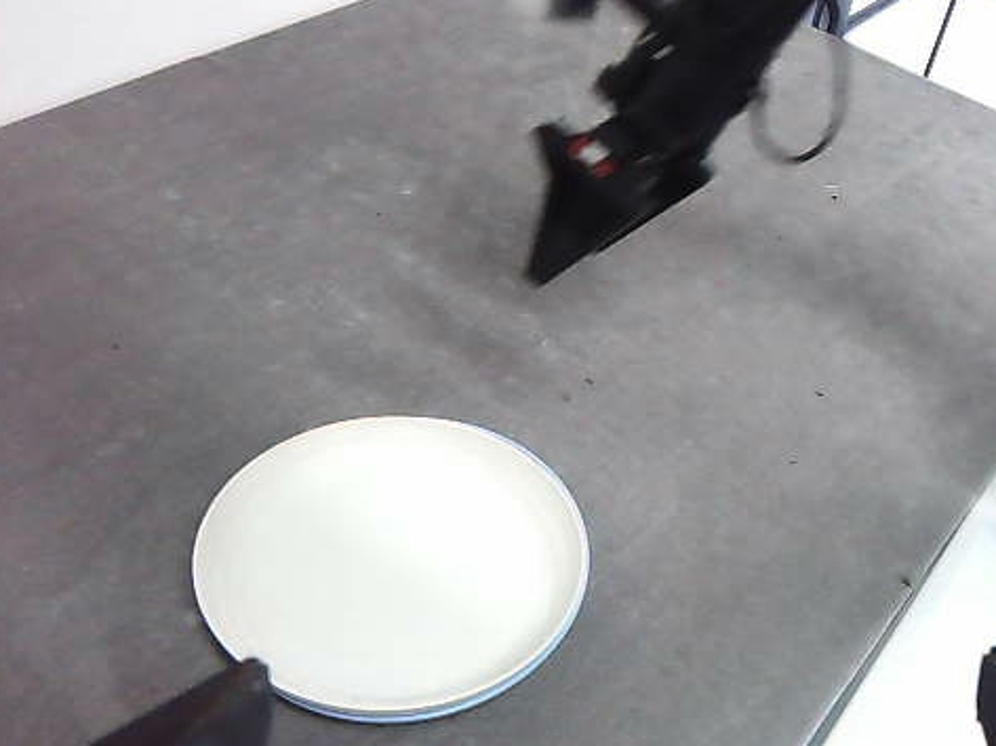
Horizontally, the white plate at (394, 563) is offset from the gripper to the left.
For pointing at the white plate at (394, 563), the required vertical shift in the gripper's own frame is down.
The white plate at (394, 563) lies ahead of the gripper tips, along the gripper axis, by 15.0 inches.
